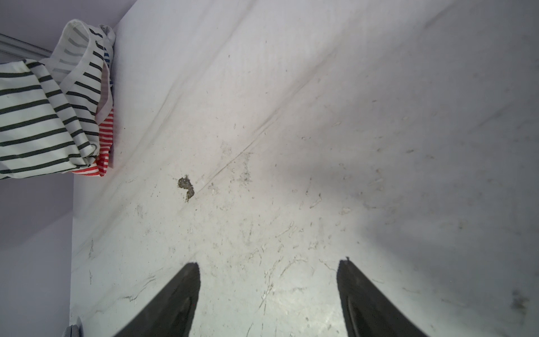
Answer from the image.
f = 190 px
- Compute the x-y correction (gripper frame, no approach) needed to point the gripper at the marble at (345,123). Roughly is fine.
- 5 centimetres to the right and 6 centimetres up
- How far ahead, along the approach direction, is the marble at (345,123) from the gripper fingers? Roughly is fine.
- 6 centimetres
